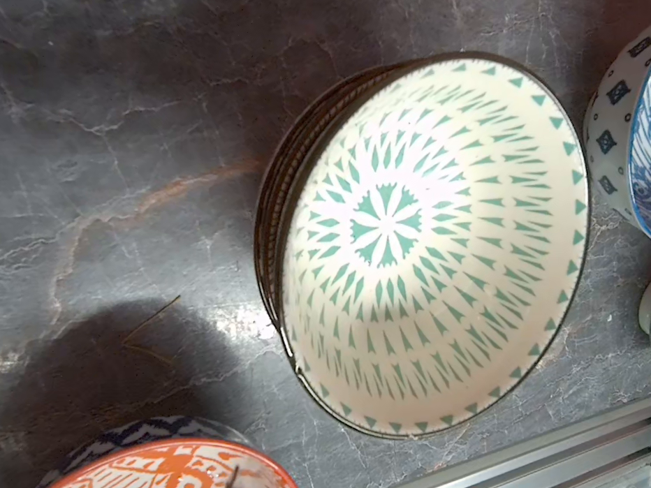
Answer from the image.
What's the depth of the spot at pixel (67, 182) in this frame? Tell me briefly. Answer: From the lens, the spot at pixel (67, 182) is about 7.3in away.
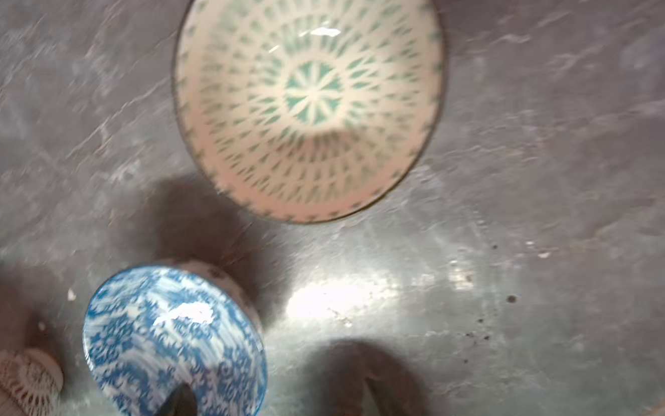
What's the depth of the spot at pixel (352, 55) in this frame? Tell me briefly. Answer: From the lens, the spot at pixel (352, 55) is about 7.4in away.
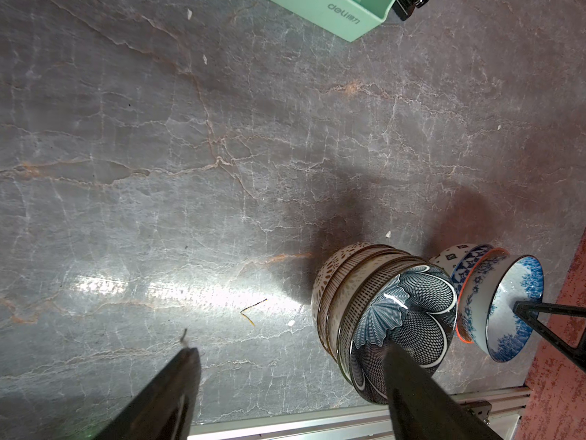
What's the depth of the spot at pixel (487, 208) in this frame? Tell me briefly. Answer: From the lens, the spot at pixel (487, 208) is about 15.7in away.
